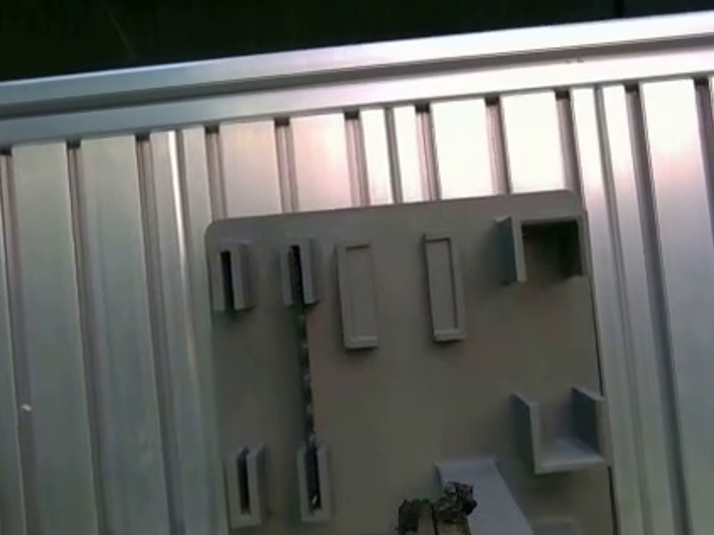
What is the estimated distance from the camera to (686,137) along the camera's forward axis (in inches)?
14.47

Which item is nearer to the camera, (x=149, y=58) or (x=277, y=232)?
(x=277, y=232)

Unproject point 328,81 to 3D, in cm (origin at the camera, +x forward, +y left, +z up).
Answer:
(38.0, 1.6, 10.6)

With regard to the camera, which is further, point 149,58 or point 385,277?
point 149,58

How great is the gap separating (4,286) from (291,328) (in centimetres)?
16.3

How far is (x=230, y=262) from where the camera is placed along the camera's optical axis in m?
0.354

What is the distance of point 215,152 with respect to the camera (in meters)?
0.380

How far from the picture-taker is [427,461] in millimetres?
367

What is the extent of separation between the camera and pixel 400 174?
14.68 inches

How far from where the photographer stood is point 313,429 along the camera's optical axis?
14.16 inches

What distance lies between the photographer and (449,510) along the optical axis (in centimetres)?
16.1

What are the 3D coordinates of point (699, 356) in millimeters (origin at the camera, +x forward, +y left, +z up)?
(366, -192, -50)

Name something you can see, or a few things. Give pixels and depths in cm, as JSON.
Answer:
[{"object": "grey tray", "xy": [405, 405], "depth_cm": 36.7}]

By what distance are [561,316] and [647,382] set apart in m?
0.062

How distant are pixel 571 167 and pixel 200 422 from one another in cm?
25.1

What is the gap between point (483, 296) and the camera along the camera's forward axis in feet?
1.198

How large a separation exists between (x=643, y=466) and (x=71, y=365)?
32.3cm
